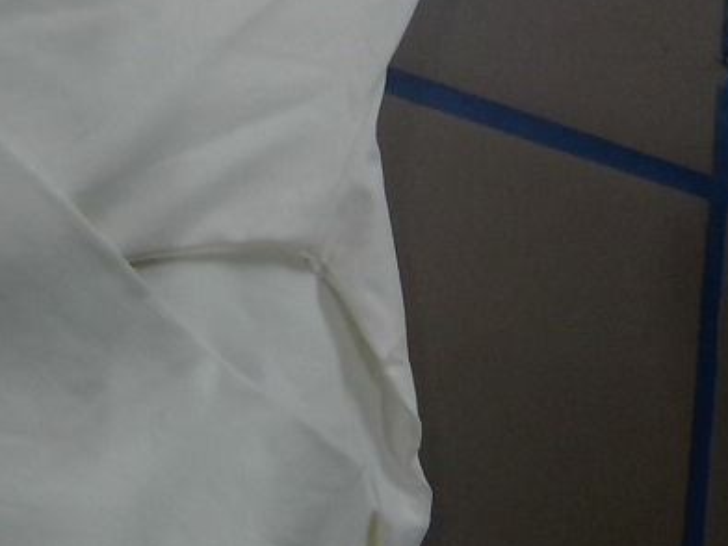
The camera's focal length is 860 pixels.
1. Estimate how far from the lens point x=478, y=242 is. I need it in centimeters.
Approximately 29.9 centimeters
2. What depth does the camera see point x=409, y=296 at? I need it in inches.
Approximately 11.2 inches
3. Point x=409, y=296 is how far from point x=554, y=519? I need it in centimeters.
Approximately 9.0 centimeters
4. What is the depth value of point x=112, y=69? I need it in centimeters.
Approximately 24.3 centimeters
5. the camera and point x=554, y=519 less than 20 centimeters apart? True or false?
False
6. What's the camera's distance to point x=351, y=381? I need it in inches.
Approximately 10.4 inches
